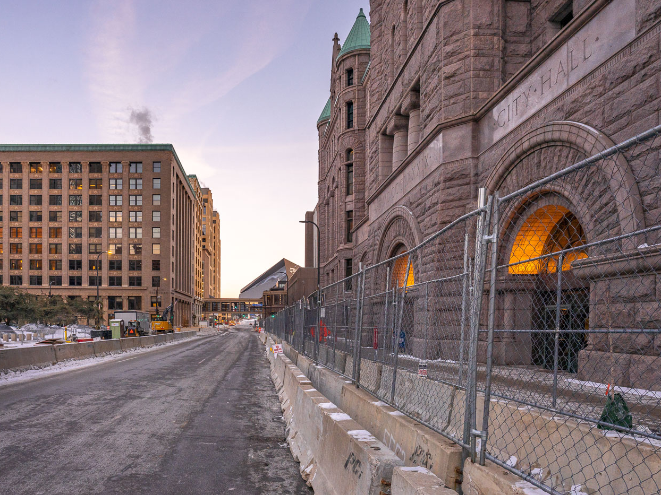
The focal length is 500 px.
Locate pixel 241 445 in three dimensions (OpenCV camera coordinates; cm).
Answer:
(-140, 313, 795)

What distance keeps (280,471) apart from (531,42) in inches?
553

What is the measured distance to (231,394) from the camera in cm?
1330

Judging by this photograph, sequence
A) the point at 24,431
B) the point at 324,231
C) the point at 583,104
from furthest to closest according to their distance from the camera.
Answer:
the point at 324,231, the point at 583,104, the point at 24,431

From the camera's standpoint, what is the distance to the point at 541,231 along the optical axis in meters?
12.1

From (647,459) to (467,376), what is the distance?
4.55 ft

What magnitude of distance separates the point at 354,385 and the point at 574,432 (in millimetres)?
3744

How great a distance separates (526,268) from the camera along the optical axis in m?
5.99

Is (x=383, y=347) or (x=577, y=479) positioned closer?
(x=577, y=479)

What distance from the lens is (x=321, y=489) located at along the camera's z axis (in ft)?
18.4

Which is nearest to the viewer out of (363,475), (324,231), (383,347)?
(363,475)

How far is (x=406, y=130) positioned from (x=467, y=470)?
19376 millimetres

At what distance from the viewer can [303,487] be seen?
6.14 meters

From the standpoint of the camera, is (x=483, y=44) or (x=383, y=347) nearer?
(x=383, y=347)

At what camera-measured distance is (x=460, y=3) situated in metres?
15.0

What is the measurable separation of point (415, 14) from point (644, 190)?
13.8 meters

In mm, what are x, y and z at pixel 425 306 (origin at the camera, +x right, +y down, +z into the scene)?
(1050, 649, 5526)

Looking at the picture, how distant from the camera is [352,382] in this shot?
27.4 ft

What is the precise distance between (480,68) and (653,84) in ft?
22.7

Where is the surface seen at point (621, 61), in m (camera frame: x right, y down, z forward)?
(5.36, -3.44, 9.22)

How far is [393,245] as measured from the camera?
2078cm

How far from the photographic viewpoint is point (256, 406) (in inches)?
459
